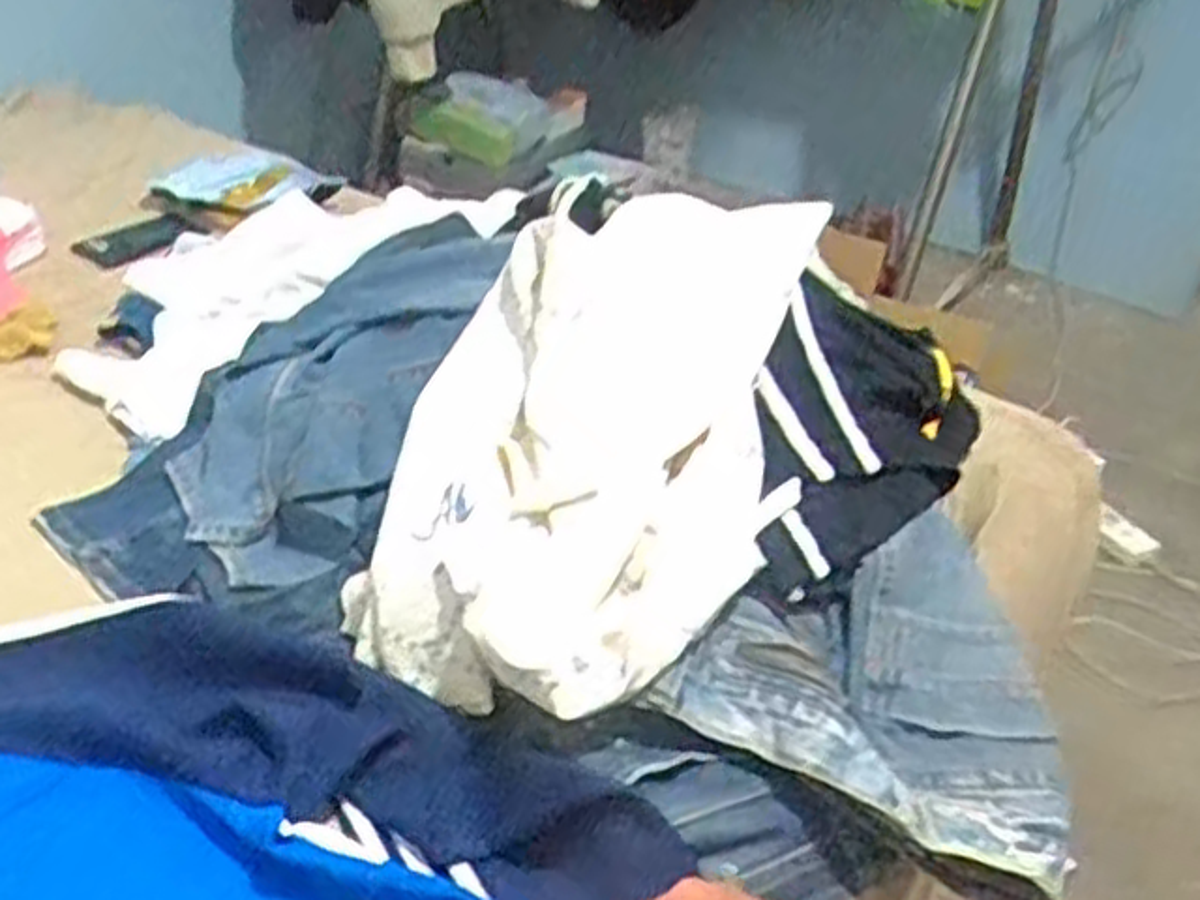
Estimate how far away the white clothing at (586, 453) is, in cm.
78.9
